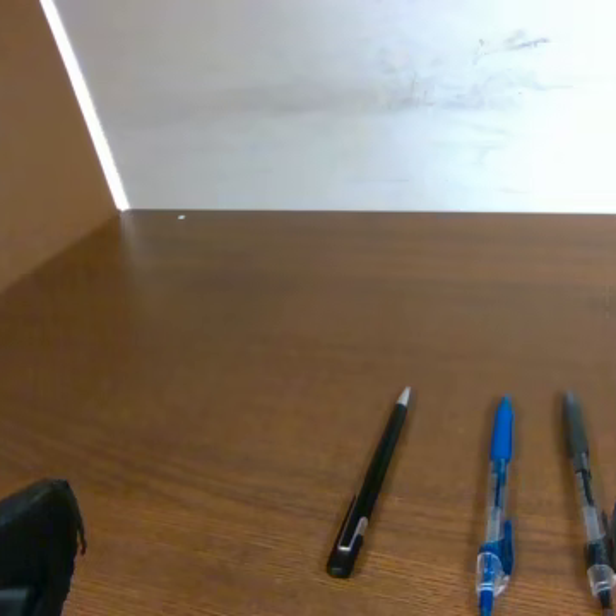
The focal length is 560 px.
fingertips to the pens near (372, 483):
23 cm
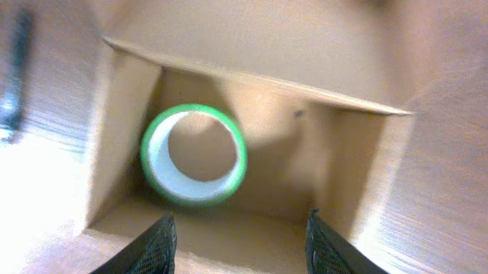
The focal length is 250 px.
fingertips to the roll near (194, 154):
17 cm
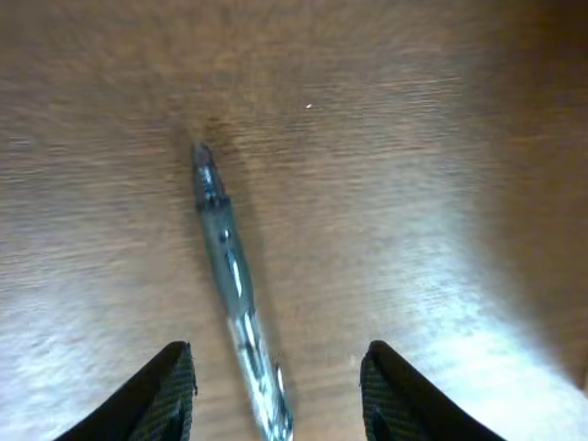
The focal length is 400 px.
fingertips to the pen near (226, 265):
4 cm
